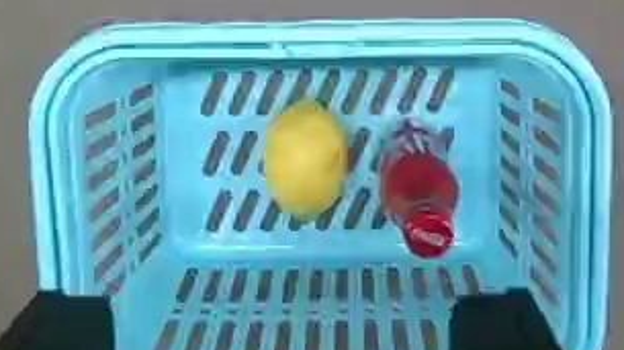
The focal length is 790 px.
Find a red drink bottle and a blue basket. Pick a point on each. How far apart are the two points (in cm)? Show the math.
Red drink bottle: pixel (418, 187), depth ≈ 47.3 cm
Blue basket: pixel (314, 37), depth ≈ 43.2 cm
Offset in the image plane ≈ 10.7 cm
Depth offset = 47.3 − 43.2 = 4.1 cm
Total distance = √(offset in the image plane² + depth offset²) = √(10.7² + 4.1²) = 11.5 cm
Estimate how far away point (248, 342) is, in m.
0.519
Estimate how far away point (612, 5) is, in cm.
60.0
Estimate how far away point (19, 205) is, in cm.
63.3
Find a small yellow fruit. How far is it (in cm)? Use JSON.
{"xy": [305, 156], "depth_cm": 56.3}
